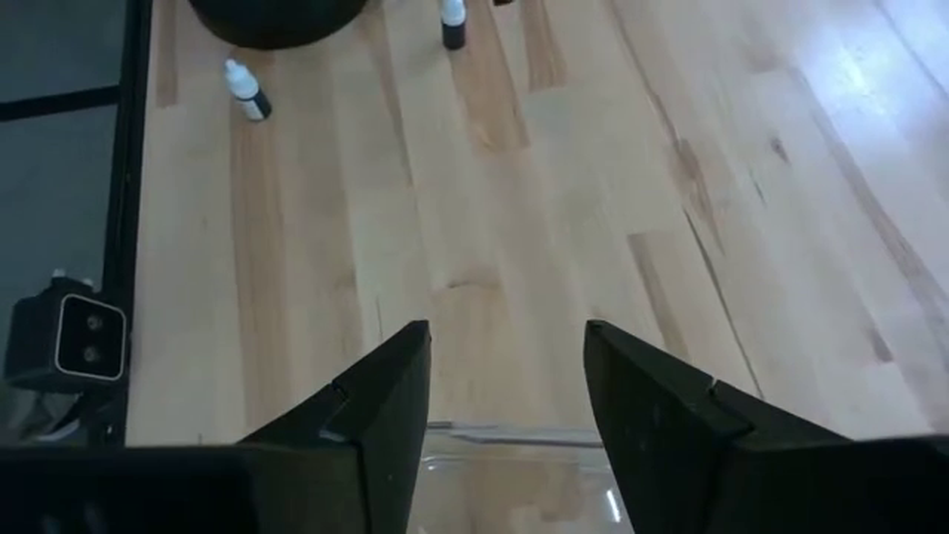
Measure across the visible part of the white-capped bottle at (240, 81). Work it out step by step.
Physical size ~ 4.4 cm
Edges: (227, 60), (263, 117)
Size in pixels = sqrt((263 - 227)**2 + (117 - 60)**2) = 67 px
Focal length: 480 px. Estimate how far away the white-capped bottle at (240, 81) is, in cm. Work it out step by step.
Depth = focal length * physical size / size in pixels = 480 * 4.4 / 67 = 31.5 cm
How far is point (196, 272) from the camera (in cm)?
30.7
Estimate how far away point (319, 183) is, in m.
0.331
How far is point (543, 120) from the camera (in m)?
0.349
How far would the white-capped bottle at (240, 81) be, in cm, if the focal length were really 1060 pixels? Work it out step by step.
Depth = focal length * physical size / size in pixels = 1060 * 4.4 / 67 = 69.6 cm
